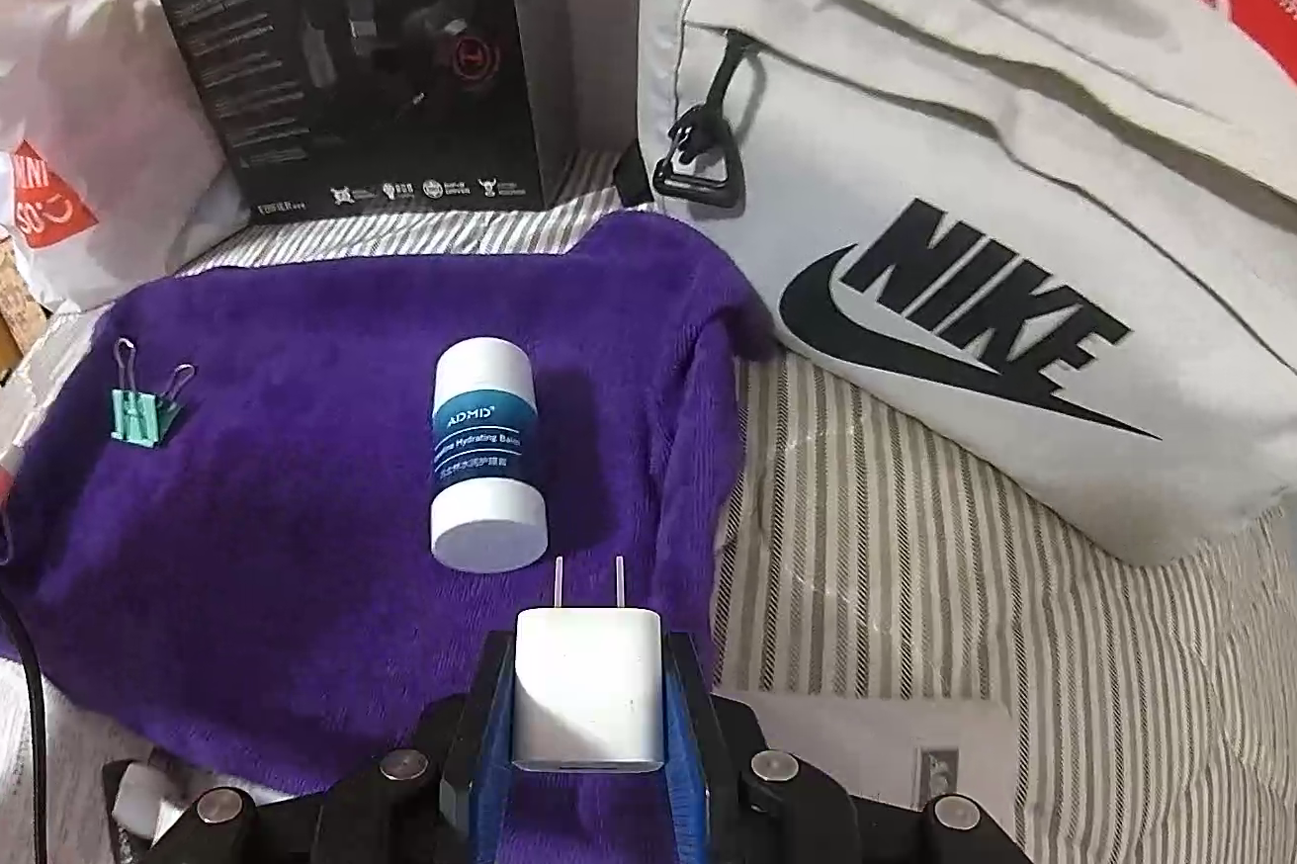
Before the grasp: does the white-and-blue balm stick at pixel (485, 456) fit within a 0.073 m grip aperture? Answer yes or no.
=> Yes
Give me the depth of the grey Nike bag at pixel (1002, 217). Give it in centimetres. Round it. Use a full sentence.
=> Looking through the camera, the grey Nike bag at pixel (1002, 217) is about 14 cm away.
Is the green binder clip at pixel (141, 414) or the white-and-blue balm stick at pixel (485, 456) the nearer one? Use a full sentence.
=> Of the green binder clip at pixel (141, 414) and the white-and-blue balm stick at pixel (485, 456), the lower depth value goes to the white-and-blue balm stick.
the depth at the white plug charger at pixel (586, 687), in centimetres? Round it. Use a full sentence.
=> From where the picture was taken, the white plug charger at pixel (586, 687) is about 10 cm away.
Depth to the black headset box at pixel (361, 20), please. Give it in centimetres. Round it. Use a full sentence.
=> From the viewpoint of this photo, the black headset box at pixel (361, 20) is 22 cm away.
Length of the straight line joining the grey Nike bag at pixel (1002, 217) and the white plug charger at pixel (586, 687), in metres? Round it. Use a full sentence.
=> The direct distance between the grey Nike bag at pixel (1002, 217) and the white plug charger at pixel (586, 687) works out to 0.17 m.
